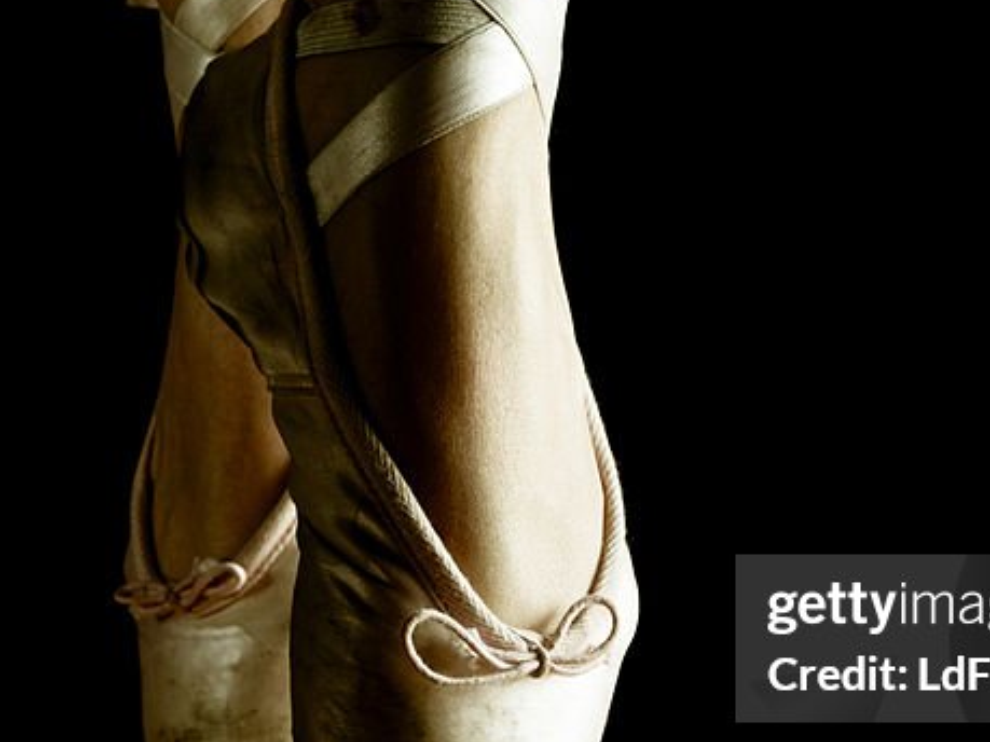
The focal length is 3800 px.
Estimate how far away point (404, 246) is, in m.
0.881
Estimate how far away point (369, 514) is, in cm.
88.5
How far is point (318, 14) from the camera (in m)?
0.905
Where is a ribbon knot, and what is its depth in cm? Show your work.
Position in the image: (516, 646)
Edges: (406, 654), (617, 637)
Size in the image = √((617 − 406)² + (654 − 637)²) = 212 px
Real size ≈ 4.9 cm
Distance = focal length × real size ÷ size in the image = 3800 × 4.9 ÷ 212 = 87.8 cm
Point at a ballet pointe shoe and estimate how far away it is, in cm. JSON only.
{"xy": [376, 572], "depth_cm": 88.0}
